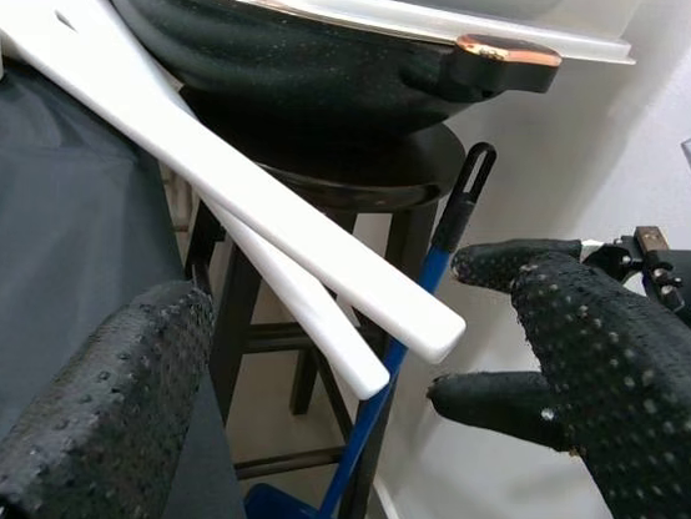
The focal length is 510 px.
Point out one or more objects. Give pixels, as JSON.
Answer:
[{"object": "blue handle", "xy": [392, 356]}]

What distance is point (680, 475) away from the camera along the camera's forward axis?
0.206ft

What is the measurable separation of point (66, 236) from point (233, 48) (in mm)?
170

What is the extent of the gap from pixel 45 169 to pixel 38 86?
0.12 meters

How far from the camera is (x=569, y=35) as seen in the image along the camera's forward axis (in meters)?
0.36

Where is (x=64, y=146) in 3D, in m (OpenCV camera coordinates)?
(-0.167, -0.067, 0.292)

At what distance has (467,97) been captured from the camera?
12.75 inches

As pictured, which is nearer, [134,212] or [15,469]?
[15,469]

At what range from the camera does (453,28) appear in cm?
30.8

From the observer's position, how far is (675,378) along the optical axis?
0.07 metres

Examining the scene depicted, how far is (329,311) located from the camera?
0.992 ft

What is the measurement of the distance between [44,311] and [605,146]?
490 mm

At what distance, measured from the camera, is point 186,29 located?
329 mm

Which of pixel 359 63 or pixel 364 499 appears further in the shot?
pixel 364 499

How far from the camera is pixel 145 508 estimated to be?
6.9 cm

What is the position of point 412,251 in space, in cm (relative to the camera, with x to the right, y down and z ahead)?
(6.9, -0.8, 52.4)

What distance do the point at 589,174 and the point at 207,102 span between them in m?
0.37

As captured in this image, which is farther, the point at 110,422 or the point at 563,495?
the point at 563,495
